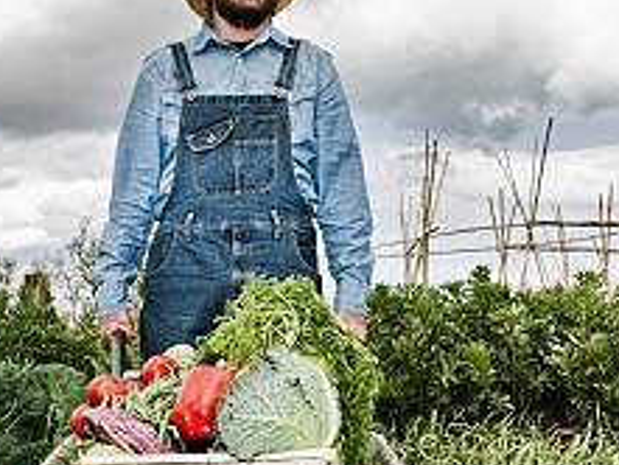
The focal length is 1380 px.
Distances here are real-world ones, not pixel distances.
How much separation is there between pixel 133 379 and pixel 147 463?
524 mm

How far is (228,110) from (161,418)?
135 centimetres

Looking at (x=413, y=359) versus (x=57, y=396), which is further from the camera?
(x=413, y=359)

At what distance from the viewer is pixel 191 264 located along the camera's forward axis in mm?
3905

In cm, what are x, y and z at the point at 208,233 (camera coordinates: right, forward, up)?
(-29, 392, 0)

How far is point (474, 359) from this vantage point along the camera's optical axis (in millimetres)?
6911

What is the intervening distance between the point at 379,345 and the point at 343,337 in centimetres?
406

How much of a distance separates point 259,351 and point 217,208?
116cm

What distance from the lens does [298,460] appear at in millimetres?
2566

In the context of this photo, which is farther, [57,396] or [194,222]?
[57,396]

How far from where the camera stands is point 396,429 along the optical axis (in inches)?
280

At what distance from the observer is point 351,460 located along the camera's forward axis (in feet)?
10.5

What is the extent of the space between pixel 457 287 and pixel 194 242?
136 inches

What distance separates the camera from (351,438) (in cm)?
315

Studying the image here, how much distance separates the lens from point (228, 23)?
4.10 metres

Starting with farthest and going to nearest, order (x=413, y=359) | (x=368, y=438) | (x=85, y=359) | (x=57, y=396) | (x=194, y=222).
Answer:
(x=85, y=359)
(x=413, y=359)
(x=57, y=396)
(x=194, y=222)
(x=368, y=438)

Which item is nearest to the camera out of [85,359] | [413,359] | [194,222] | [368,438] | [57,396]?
[368,438]

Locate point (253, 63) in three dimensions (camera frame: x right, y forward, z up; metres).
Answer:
(-0.17, 4.06, 0.49)

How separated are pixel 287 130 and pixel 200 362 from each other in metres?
1.13

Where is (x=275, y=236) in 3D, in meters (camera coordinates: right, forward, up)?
(-0.10, 3.94, -0.01)

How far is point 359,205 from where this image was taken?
13.4 feet

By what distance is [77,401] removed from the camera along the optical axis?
5497 mm
